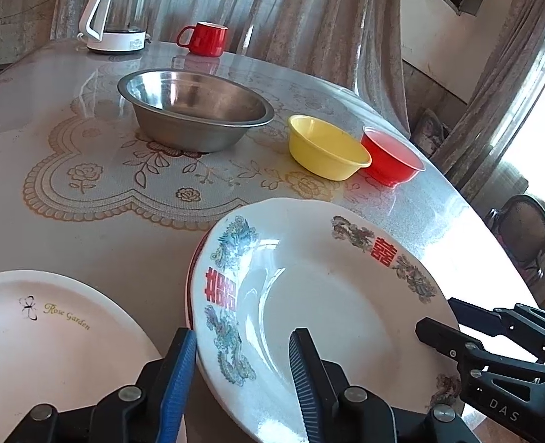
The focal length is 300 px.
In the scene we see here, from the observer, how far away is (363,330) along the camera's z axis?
200 mm

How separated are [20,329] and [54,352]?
0.96 inches

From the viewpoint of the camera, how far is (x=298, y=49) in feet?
5.58

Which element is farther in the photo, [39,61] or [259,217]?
[39,61]

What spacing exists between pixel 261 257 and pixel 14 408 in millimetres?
172

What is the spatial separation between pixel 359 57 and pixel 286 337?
1.96 metres

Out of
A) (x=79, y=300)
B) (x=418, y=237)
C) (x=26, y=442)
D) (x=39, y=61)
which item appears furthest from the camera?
(x=39, y=61)

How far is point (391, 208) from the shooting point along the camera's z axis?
0.39m

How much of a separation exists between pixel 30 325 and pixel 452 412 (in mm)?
186

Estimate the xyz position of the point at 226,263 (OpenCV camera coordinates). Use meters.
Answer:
(-0.025, 0.023, 0.165)

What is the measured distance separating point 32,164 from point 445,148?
2.75 metres

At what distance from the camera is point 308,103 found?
24.33 inches

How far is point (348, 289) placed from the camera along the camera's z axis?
221mm

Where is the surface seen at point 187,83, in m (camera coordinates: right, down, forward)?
(-0.102, -0.176, 0.343)

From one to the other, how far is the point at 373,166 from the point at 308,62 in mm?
1645

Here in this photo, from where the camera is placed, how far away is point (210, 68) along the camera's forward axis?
598mm

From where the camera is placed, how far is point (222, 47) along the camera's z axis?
0.69m

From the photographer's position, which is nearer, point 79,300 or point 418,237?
point 79,300

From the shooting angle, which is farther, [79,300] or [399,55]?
[399,55]

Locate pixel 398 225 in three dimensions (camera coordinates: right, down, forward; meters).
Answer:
(0.160, 0.002, 0.361)

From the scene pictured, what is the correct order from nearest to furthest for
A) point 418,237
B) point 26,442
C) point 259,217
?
point 26,442
point 259,217
point 418,237

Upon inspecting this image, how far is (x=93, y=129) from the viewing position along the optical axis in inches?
11.18

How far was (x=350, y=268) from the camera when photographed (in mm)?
230
